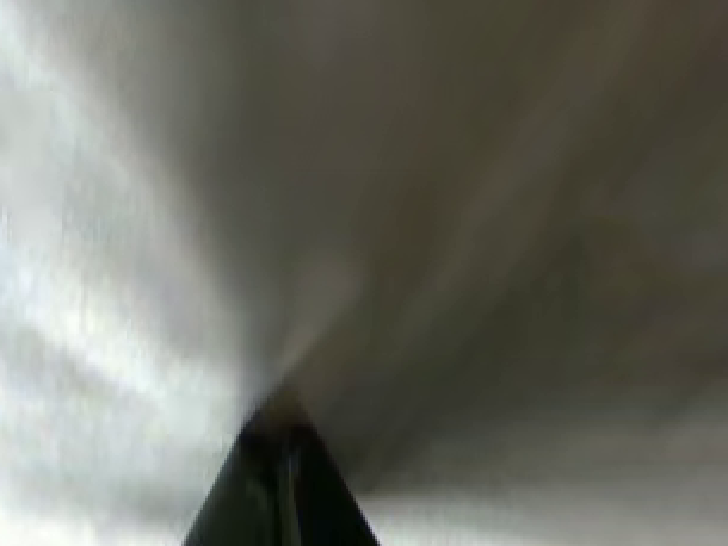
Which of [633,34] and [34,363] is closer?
[633,34]

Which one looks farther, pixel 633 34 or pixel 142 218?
pixel 142 218

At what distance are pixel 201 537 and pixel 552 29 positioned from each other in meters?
0.055

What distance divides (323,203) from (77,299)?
3.8cm

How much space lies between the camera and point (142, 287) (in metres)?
0.094

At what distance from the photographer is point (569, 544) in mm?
104

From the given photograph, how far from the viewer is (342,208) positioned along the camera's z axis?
0.269 ft

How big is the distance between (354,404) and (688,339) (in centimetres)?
3.8

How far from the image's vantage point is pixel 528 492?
100 mm

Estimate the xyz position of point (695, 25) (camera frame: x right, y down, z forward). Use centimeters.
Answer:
(2.7, -2.0, 6.5)

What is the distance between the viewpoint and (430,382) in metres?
0.093

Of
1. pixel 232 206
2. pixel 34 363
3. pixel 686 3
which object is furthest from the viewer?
pixel 34 363

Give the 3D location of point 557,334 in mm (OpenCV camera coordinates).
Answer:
(20, 6, 86)

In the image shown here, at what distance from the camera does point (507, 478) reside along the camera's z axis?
0.099 metres

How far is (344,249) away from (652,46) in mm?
36

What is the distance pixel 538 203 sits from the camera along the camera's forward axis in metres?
0.078

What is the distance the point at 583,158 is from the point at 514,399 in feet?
0.103

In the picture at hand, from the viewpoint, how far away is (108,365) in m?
0.103

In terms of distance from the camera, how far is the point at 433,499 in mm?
104

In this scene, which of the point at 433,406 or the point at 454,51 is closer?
the point at 454,51

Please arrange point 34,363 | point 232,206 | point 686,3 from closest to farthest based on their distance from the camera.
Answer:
point 686,3 → point 232,206 → point 34,363

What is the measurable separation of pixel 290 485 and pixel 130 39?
0.048 m

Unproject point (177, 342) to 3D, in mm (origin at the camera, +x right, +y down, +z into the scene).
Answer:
(-24, 9, 98)
